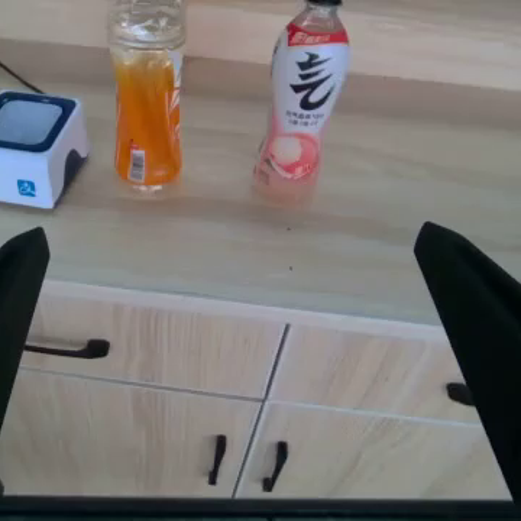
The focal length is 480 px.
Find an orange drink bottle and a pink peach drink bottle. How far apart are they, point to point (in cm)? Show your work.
Orange drink bottle: pixel (145, 99), depth ≈ 42.2 cm
Pink peach drink bottle: pixel (303, 99), depth ≈ 41.3 cm
Difference across the image ≈ 13.8 cm
Depth difference = 42.2 - 41.3 = 0.9 cm
Distance = √(difference across the image² + depth difference²) = √(13.8² + 0.9²) = 13.8 cm
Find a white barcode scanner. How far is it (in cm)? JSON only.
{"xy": [22, 149], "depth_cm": 44.3}
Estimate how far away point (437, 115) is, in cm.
66.2
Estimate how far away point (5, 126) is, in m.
0.470
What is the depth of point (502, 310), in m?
0.091
